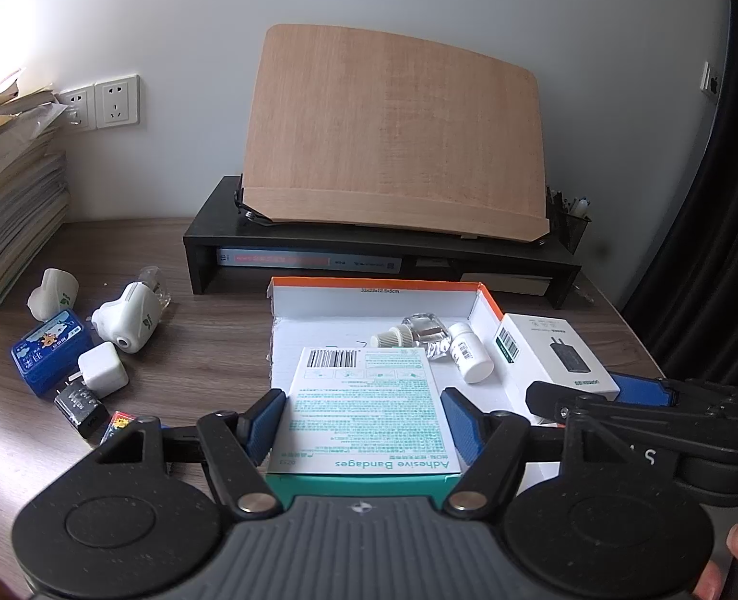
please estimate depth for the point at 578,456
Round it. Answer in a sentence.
The point at 578,456 appears at a camera distance of 7 centimeters.

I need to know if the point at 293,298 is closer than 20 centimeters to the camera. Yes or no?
No.

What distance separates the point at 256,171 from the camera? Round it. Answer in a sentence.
Measured from the camera, the point at 256,171 is 37 centimeters away.

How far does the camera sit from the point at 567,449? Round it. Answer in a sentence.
In this image, the depth of the point at 567,449 is roughly 7 centimeters.

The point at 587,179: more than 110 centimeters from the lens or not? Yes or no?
No.

